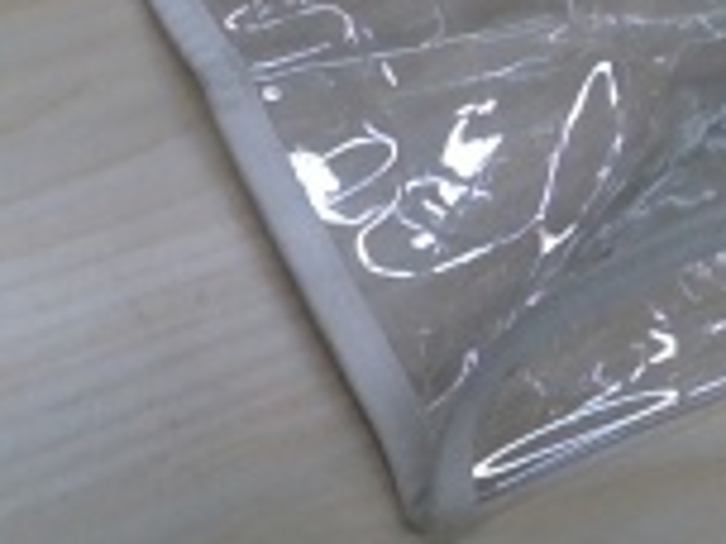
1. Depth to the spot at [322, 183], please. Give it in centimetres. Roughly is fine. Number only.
23
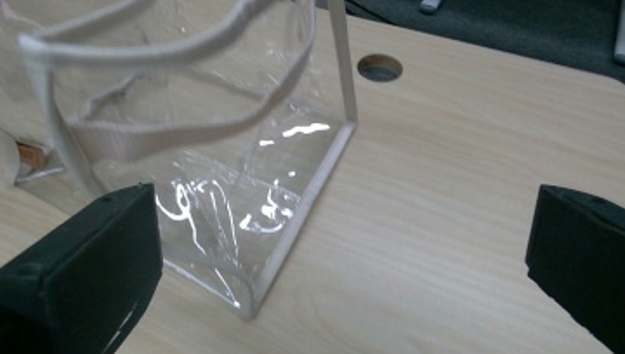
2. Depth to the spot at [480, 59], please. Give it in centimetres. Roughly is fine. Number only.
42
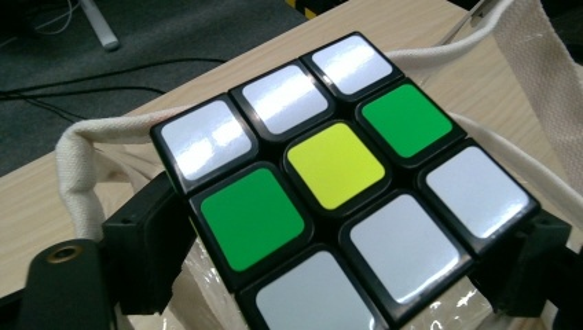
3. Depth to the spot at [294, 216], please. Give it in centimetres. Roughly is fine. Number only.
6
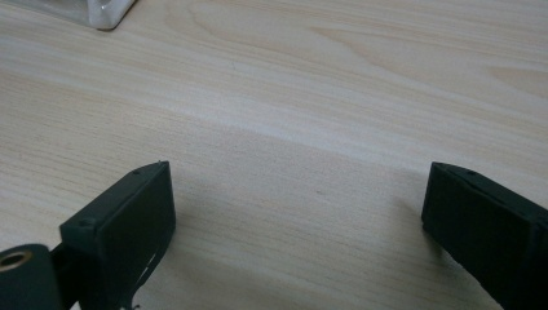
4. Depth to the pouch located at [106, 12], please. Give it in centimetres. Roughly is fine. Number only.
14
